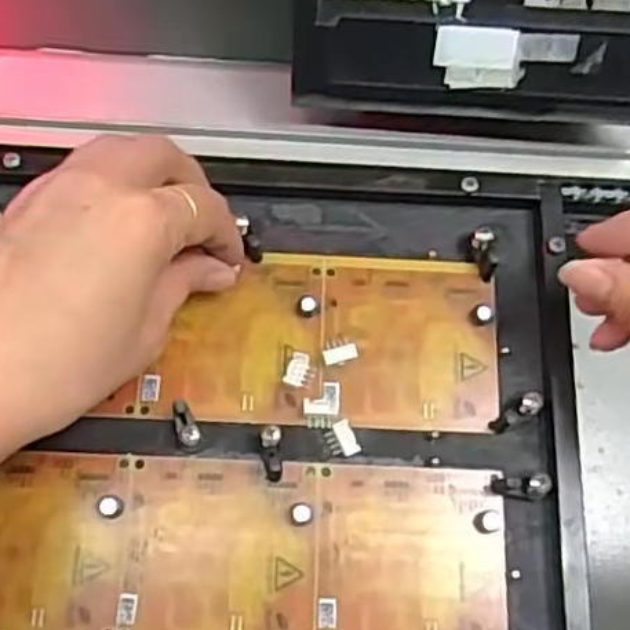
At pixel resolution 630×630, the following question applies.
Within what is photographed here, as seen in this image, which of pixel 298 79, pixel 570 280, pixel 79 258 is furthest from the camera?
pixel 298 79

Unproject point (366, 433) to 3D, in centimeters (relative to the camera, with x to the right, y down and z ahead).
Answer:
(2.0, 4.6, 33.2)

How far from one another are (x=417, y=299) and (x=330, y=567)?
4.41 inches

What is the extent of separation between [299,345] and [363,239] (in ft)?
0.178

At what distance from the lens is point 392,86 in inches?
13.16

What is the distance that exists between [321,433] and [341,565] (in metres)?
0.050

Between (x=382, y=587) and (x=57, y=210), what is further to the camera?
(x=382, y=587)

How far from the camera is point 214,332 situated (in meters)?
0.341

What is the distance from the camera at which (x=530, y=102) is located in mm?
338

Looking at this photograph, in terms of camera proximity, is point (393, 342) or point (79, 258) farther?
point (393, 342)

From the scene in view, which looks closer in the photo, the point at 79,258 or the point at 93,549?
the point at 79,258

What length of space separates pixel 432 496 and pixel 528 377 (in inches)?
2.50

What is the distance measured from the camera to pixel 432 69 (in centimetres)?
32.9

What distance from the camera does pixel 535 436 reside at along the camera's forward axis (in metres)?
0.338

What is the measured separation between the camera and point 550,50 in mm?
323

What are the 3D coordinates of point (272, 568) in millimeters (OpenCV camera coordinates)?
(-16, 94, 315)

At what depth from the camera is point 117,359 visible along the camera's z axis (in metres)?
0.269

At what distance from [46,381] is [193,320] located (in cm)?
9.7

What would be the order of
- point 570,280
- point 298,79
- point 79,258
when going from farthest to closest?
point 298,79, point 570,280, point 79,258

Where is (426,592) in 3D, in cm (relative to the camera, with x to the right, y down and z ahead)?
(4.2, 10.3, 31.7)

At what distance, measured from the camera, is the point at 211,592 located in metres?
0.311

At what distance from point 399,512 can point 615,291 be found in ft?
0.372

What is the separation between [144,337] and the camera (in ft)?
0.922
